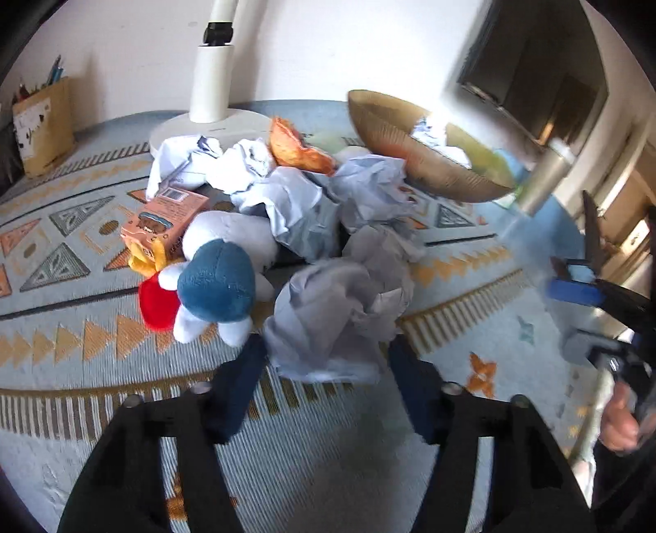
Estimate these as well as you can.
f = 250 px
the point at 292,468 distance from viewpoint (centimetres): 9
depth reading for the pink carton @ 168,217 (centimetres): 14
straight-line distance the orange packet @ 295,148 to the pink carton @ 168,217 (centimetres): 10
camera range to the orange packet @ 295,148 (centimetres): 16
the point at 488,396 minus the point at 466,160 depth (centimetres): -17
